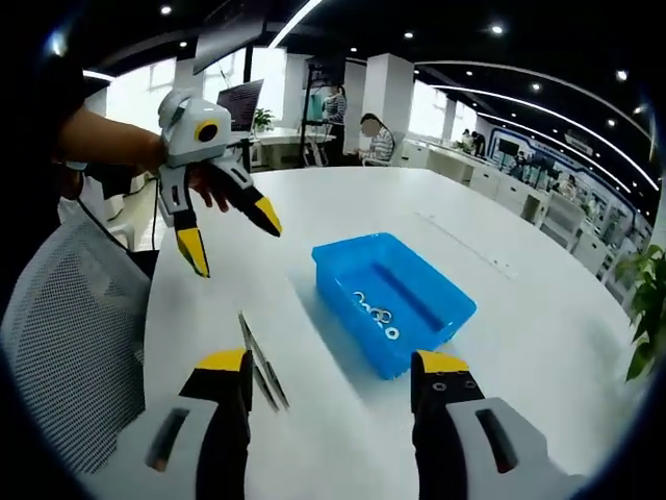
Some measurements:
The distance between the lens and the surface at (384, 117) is 347.3 centimeters.
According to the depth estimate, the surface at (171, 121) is 14.8 centimeters from the camera.
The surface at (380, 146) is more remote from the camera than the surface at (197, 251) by 183.8 centimeters.
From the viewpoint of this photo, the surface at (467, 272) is 33.6 centimeters away.
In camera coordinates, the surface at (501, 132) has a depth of 413.3 centimeters.
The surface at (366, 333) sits 19.1 centimeters from the camera.
